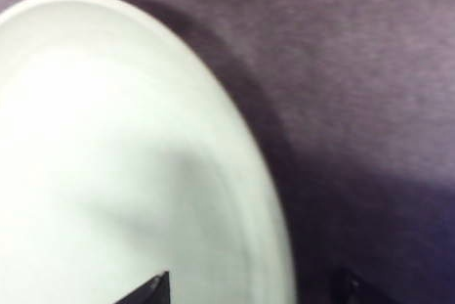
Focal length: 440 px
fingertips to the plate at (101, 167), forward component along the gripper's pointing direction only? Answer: The along-axis distance from the fingertips to the plate at (101, 167) works out to 55 mm.
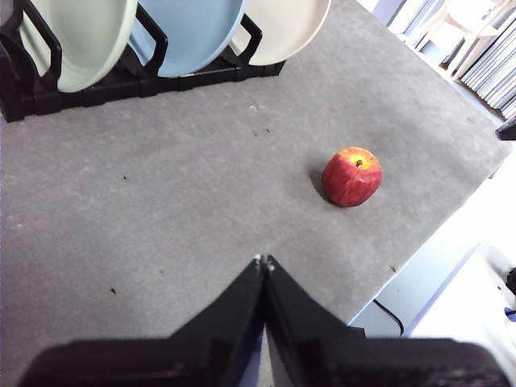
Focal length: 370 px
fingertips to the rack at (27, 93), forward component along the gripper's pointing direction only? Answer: The along-axis distance from the fingertips to the rack at (27, 93) works out to 267 mm.
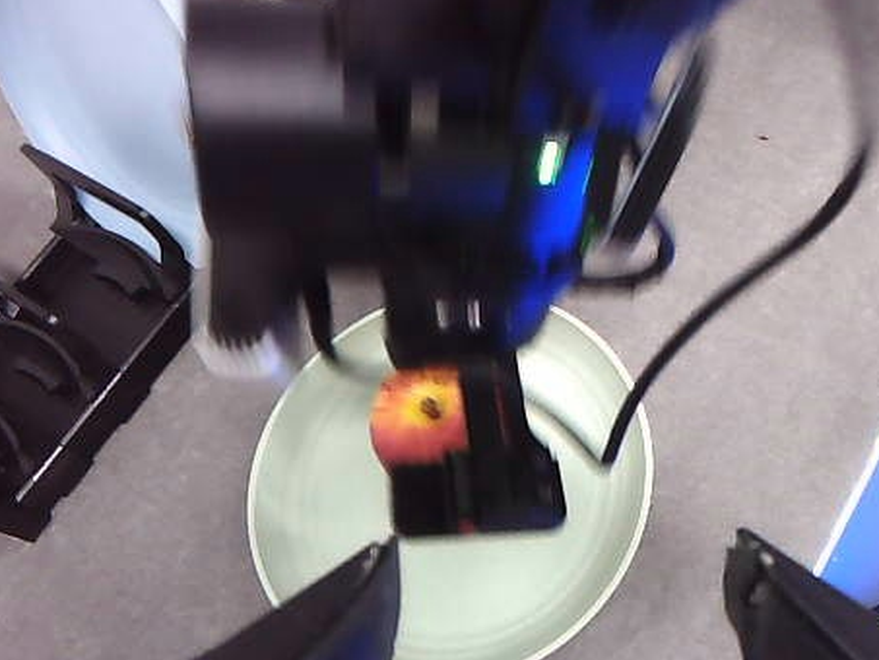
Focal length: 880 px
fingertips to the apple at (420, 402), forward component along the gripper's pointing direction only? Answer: The along-axis distance from the fingertips to the apple at (420, 402) works out to 160 mm.
